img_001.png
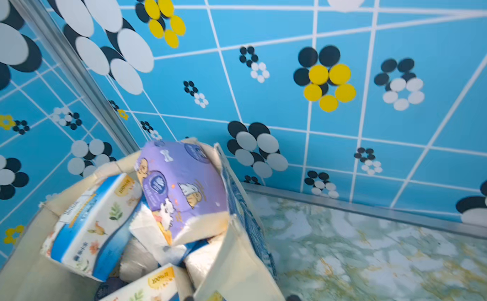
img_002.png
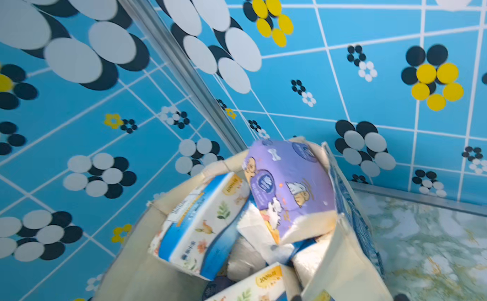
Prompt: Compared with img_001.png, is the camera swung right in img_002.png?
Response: no

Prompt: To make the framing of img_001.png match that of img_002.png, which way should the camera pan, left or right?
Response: left

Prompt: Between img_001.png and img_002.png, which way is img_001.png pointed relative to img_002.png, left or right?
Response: right

